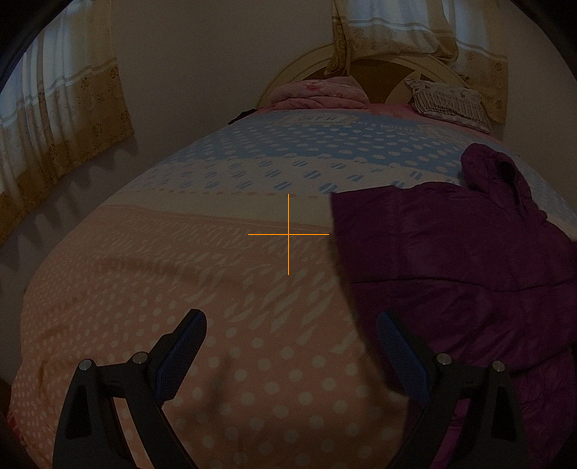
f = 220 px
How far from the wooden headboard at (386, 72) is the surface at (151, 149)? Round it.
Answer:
Approximately 1.80 metres
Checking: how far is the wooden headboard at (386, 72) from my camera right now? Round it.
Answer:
Approximately 1.10 metres
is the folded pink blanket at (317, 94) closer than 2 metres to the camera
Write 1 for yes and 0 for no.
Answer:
1
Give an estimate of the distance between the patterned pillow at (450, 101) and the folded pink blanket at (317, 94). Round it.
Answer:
Approximately 0.89 metres
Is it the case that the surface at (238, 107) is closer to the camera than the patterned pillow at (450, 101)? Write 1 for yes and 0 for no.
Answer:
0
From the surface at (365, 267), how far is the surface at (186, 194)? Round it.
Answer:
Approximately 0.35 metres
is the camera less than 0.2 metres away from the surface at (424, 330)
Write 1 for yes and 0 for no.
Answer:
1
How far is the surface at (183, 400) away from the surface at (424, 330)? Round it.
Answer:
Approximately 0.18 metres
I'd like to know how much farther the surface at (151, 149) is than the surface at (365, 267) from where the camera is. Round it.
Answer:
Approximately 1.12 metres
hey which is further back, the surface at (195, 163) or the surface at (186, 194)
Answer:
The surface at (195, 163)
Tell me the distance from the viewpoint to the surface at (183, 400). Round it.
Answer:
Approximately 0.13 metres
